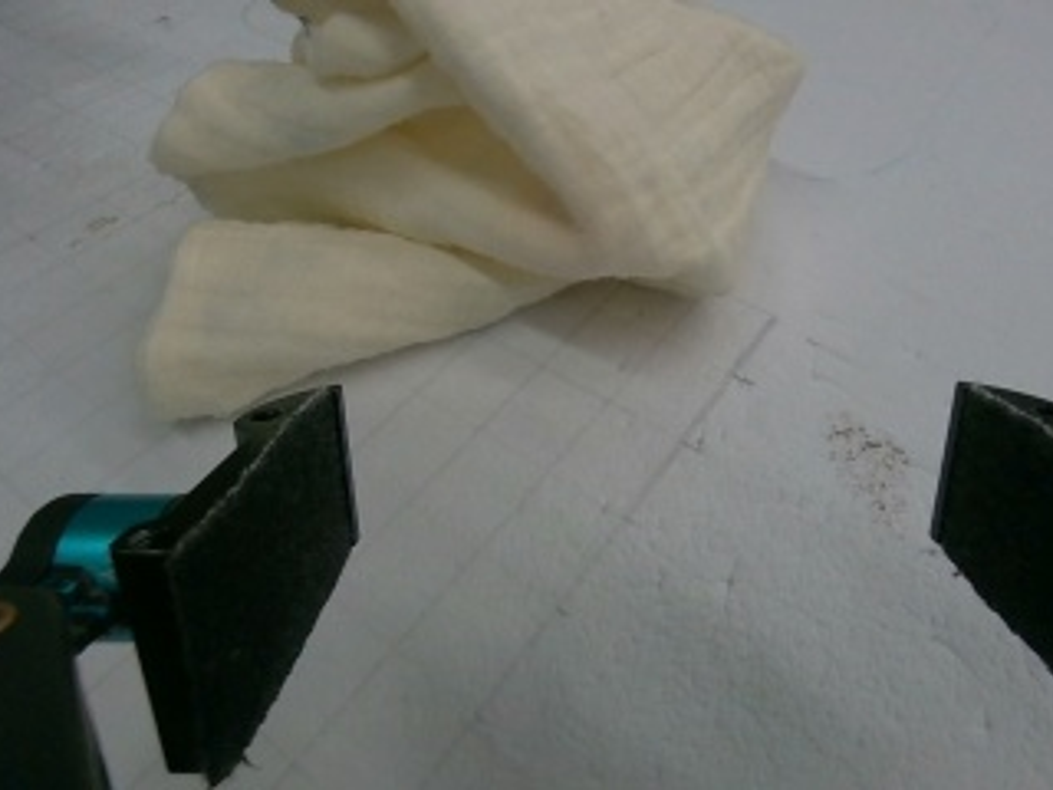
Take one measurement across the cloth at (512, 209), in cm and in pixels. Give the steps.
Actual size ≈ 13.9 cm
Edges: (208, 209), (751, 209)
Size in the image = 751 − 208 = 543 px
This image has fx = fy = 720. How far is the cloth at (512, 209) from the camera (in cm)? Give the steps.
Distance from the camera = focal length × actual size / size in the image = 720 × 13.9 / 543 = 18.4 cm
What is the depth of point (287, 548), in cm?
8.1
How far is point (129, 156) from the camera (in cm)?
23.9
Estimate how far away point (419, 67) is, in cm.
14.7
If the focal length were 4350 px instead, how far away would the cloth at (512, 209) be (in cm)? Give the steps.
Distance from the camera = focal length × actual size / size in the image = 4350 × 13.9 / 543 = 111.4 cm
